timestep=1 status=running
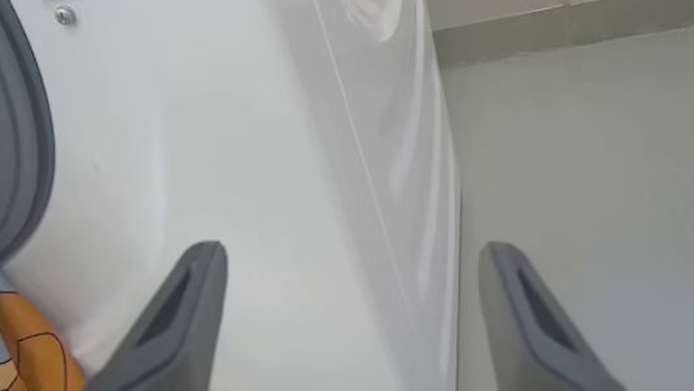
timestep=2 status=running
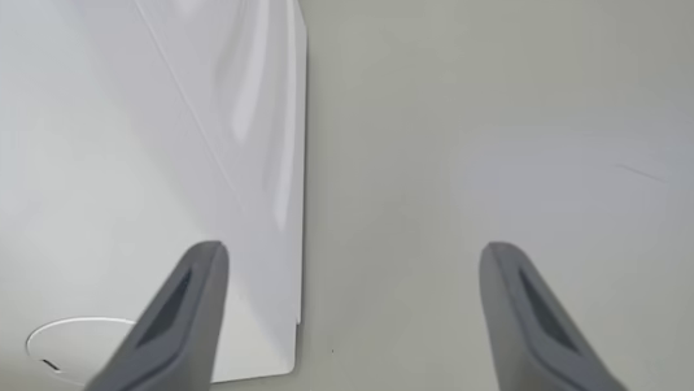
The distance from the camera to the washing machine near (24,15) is twenty-one centimetres.
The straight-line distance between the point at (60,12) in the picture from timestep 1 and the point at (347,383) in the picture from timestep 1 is twenty-four centimetres.
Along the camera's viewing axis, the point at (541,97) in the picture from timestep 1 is eighty-five centimetres out.
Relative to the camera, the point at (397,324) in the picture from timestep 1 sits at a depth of thirty-seven centimetres.
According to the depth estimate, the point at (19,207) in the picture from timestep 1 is thirty-four centimetres from the camera.
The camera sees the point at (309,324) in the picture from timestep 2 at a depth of forty-seven centimetres.
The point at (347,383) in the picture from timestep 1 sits thirty-six centimetres from the camera.
